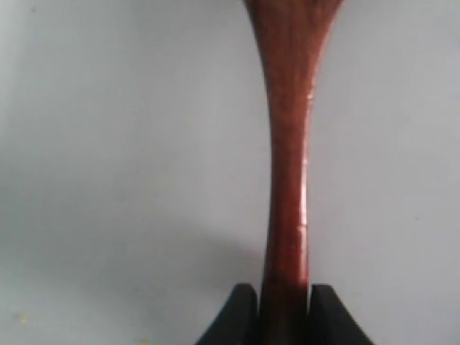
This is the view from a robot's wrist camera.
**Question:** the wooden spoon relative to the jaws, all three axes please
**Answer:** Right: 0.1 inches; up: 2.9 inches; back: 0.1 inches.

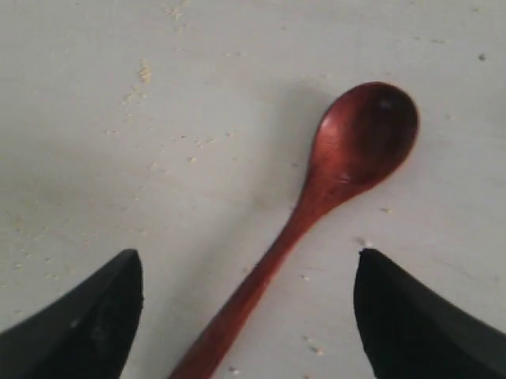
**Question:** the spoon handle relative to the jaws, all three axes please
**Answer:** Left: 0.7 inches; down: 2.5 inches; forward: 1.3 inches.

